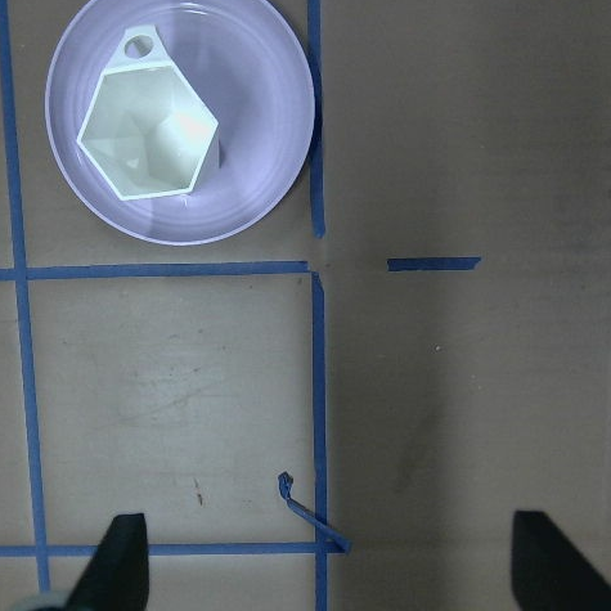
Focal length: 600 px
Prompt: How does the arm need to move the fingertips, in the gripper frame, to reach the plate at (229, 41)?
Response: Reaching the plate means the fingers travel 2.3 inches to the left, 8.8 inches up and 12.8 inches forward.

